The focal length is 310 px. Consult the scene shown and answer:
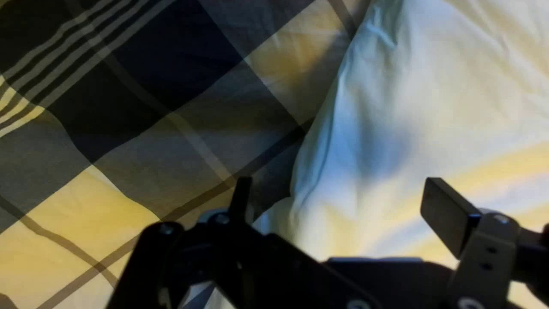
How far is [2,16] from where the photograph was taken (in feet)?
0.78

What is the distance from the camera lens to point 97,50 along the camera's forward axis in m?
0.24

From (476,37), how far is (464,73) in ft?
0.07

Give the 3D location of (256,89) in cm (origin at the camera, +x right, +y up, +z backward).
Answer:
(-1.6, 5.2, -24.8)

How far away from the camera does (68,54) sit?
0.24 metres

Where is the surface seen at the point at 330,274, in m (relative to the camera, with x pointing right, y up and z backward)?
(0.013, -0.030, -0.078)

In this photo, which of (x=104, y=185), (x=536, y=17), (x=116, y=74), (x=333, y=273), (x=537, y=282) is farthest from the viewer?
(x=104, y=185)

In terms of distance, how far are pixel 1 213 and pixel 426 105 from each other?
1.121ft

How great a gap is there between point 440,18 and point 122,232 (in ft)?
0.97

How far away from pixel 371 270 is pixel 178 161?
0.21 m

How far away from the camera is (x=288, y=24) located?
23.2cm

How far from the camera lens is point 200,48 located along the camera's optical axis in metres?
0.24

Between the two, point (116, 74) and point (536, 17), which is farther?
point (116, 74)

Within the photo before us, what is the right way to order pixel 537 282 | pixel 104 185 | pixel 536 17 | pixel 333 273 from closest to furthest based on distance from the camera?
pixel 333 273 → pixel 537 282 → pixel 536 17 → pixel 104 185

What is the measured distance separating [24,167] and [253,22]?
221mm

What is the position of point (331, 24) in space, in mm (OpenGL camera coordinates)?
(41, 97, -232)

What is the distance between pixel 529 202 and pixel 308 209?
0.14 m

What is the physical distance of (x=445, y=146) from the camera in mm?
189

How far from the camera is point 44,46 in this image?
0.24m

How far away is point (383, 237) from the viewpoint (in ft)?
0.64

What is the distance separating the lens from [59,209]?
0.885 ft

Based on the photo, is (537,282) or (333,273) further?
(537,282)
